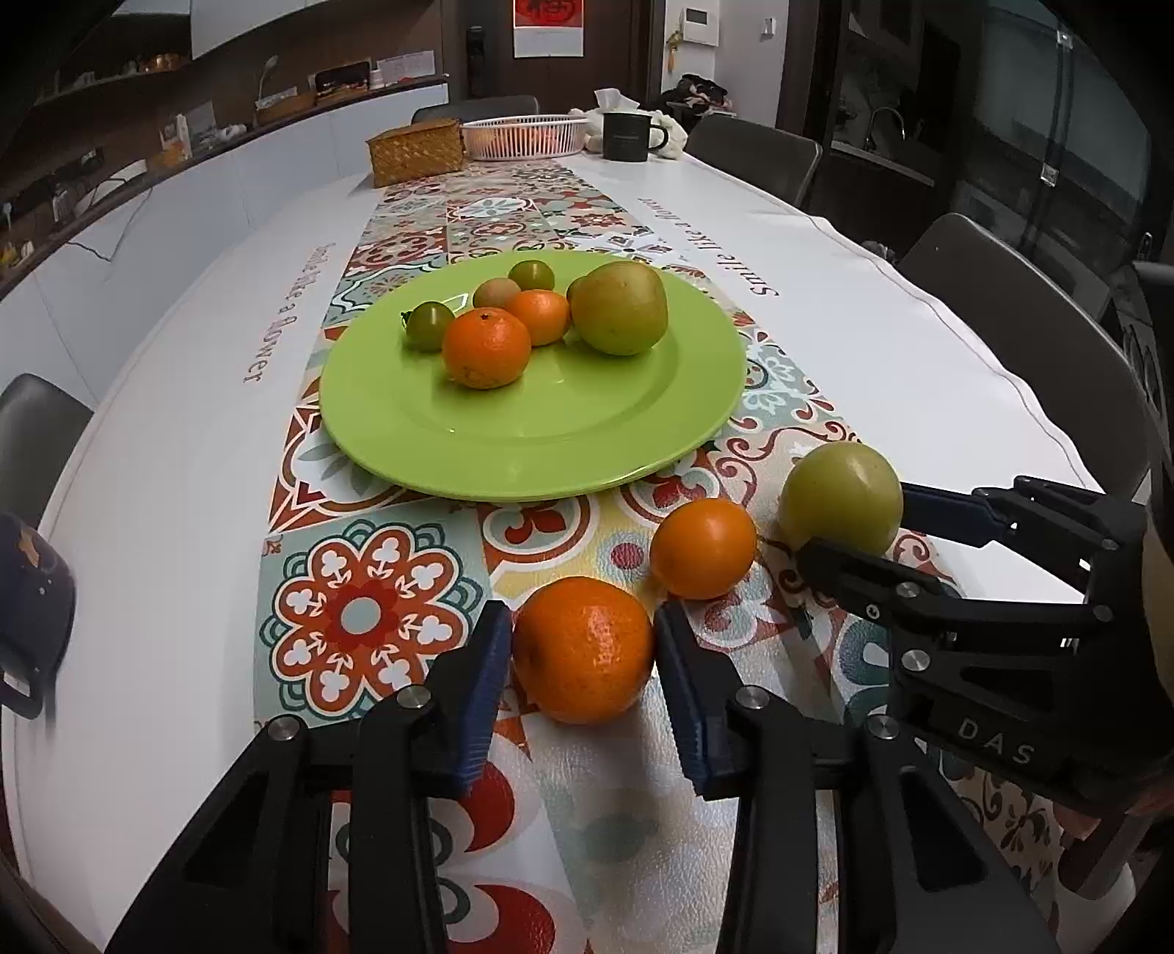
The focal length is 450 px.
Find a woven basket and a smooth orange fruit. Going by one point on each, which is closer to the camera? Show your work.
Woven basket: pixel (416, 152), depth ≈ 54.7 cm
Smooth orange fruit: pixel (704, 547), depth ≈ 13.2 cm
Compare the depths: 13.2 < 54.7
Closer to the camera: smooth orange fruit
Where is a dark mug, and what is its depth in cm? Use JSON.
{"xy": [626, 136], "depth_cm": 59.1}
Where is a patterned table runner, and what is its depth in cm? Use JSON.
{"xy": [366, 609], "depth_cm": 14.5}
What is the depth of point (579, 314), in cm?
20.5
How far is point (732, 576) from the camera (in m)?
0.135
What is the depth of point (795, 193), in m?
0.529
